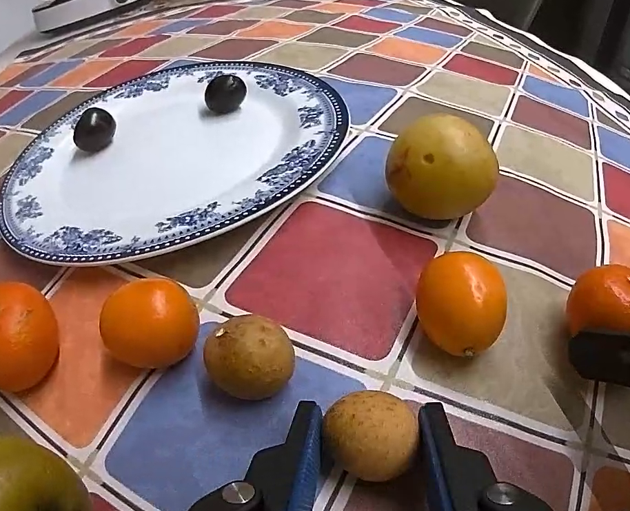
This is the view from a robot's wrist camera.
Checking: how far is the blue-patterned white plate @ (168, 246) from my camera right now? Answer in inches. The blue-patterned white plate @ (168, 246) sits about 6.4 in away.
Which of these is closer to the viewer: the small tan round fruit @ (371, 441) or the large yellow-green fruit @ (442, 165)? The small tan round fruit, by the look of it.
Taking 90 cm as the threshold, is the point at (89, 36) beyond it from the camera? No
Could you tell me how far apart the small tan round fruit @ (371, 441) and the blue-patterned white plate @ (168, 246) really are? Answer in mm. It comes to 108 mm.
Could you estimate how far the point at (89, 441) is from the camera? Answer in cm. I'd say 11.9 cm.
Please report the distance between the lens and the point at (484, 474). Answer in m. Roughly 0.077 m.
